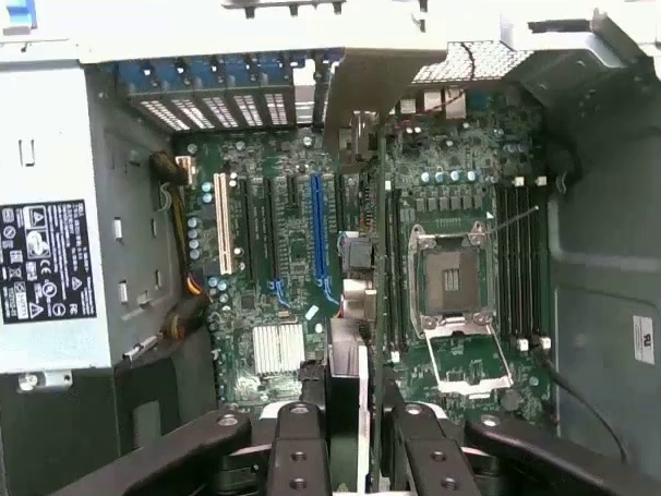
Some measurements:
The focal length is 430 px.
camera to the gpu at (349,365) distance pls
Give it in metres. Looks like 0.126 m.
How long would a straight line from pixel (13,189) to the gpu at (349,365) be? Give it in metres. Roughly 0.212 m in a straight line.
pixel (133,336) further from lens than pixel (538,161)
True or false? False
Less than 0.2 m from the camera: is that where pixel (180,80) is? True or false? False
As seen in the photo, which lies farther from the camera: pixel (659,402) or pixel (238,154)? The more distant is pixel (238,154).
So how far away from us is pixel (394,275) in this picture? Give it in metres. 0.384 m, roughly.
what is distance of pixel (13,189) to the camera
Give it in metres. Pixel (13,189) sits about 0.225 m away.
